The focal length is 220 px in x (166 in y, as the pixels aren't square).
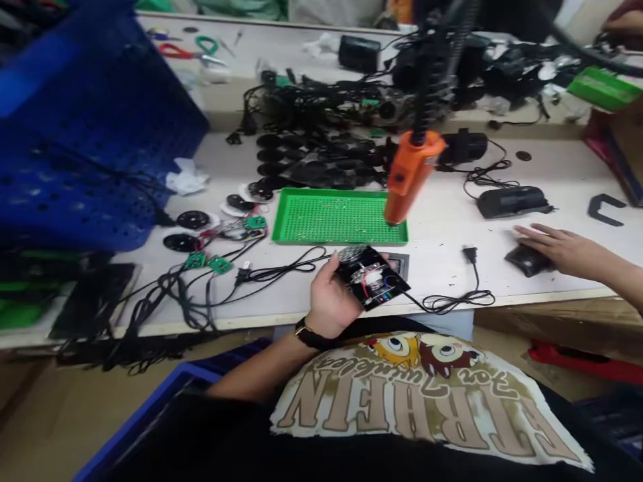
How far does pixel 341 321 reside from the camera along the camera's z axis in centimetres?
29.0

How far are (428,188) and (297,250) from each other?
0.348 meters

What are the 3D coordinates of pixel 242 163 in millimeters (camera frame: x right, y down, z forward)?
(-160, -225, 552)

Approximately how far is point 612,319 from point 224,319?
0.752m

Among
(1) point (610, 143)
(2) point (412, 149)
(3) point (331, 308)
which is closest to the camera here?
(2) point (412, 149)

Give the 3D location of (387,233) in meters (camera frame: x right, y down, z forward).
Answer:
(0.130, -0.019, 0.409)

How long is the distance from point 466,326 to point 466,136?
0.533m

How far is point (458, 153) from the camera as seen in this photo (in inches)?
15.26

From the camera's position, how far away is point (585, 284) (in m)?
0.293

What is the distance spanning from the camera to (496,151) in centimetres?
44.7

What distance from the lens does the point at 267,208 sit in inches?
19.37

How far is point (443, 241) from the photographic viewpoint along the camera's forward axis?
1.283 ft

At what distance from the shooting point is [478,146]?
392mm

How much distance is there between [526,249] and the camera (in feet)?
1.091

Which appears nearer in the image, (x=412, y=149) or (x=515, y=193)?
(x=412, y=149)

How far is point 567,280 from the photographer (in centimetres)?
30.7

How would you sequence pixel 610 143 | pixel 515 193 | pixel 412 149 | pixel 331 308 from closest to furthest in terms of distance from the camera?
pixel 412 149 → pixel 331 308 → pixel 515 193 → pixel 610 143

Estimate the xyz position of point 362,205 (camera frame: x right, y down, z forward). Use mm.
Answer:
(86, -98, 447)

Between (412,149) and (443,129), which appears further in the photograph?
(443,129)

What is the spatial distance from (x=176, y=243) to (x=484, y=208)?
0.581 metres

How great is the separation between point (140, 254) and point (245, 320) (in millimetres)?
246

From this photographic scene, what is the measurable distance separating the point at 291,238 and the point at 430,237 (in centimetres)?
27.4

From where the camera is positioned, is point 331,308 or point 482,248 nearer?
point 331,308
